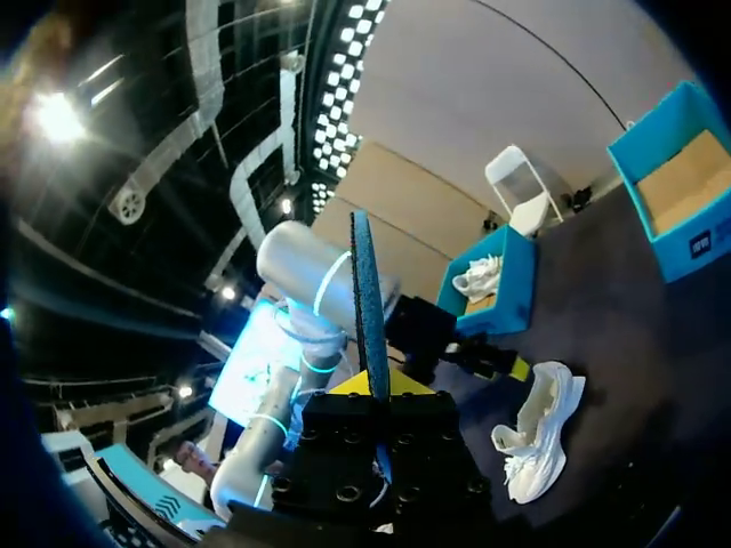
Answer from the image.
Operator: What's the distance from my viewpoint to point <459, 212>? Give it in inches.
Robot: 111.1 in, roughly.
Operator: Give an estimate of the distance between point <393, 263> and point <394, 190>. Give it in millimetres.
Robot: It's about 881 mm.
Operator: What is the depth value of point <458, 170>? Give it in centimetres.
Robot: Point <458, 170> sits about 177.5 cm away.
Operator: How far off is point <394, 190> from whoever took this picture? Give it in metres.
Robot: Roughly 2.710 m.
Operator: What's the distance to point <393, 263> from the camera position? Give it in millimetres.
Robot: It's about 2661 mm away.
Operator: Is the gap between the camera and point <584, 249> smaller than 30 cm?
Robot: No
